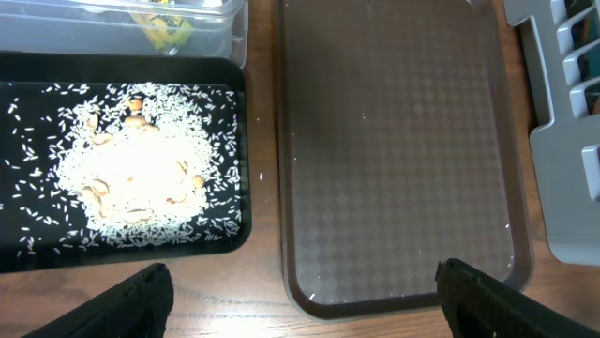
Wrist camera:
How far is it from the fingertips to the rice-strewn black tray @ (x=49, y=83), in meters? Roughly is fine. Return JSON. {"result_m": 0.34}
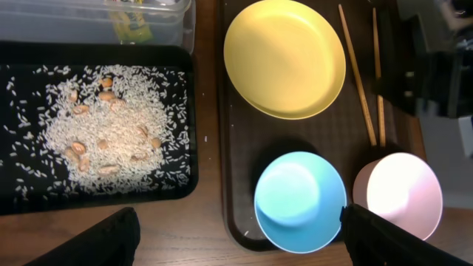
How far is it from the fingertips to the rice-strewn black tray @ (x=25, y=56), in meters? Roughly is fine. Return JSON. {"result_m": 0.34}
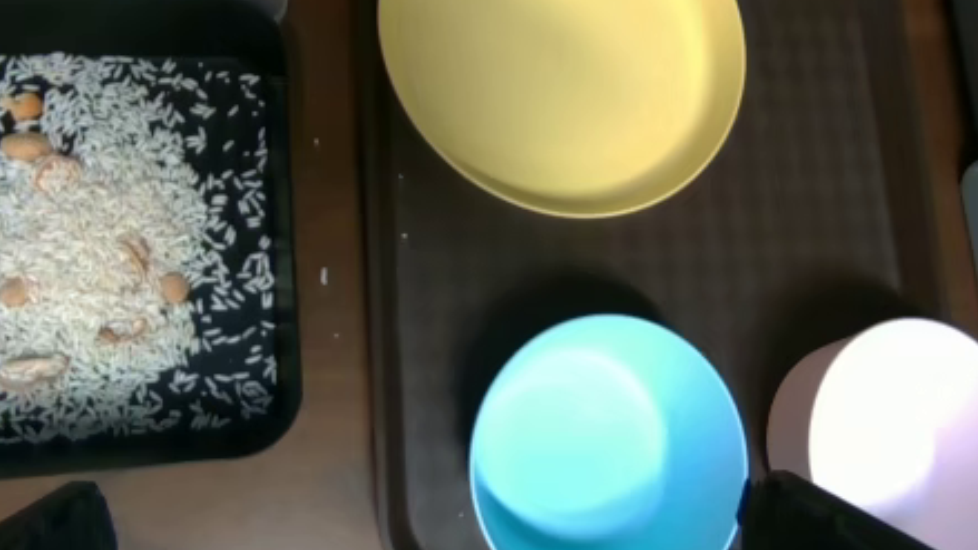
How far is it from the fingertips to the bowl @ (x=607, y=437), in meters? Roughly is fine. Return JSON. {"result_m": 0.25}
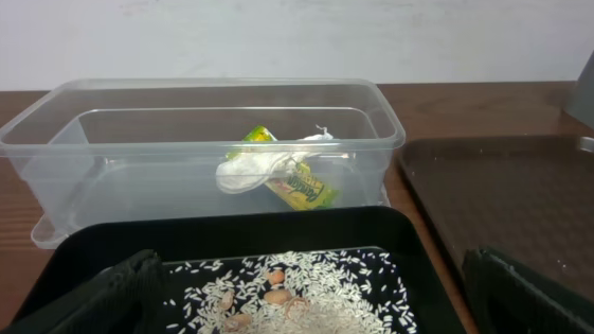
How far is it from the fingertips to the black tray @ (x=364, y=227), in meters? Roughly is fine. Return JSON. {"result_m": 0.21}
